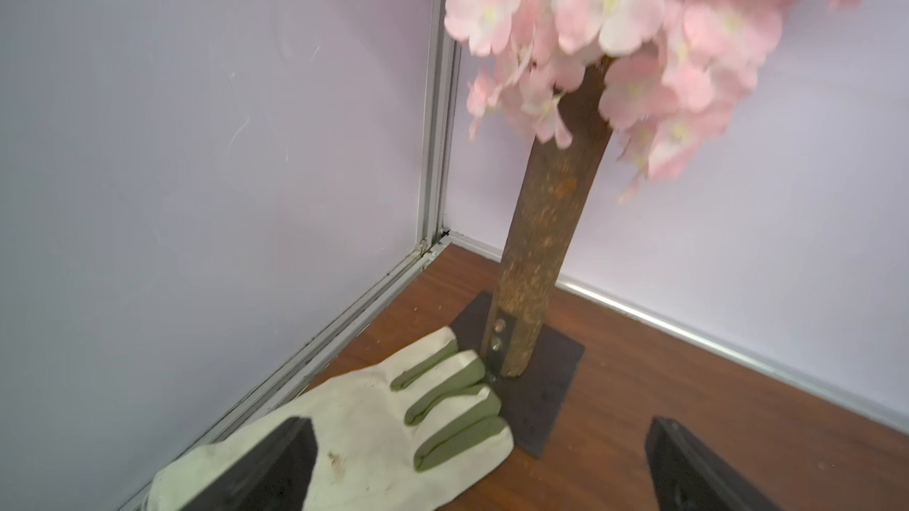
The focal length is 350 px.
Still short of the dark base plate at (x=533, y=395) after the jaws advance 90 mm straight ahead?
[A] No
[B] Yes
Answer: B
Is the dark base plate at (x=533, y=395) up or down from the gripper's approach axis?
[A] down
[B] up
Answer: A
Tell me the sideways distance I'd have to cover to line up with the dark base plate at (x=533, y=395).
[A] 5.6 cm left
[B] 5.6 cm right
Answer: B
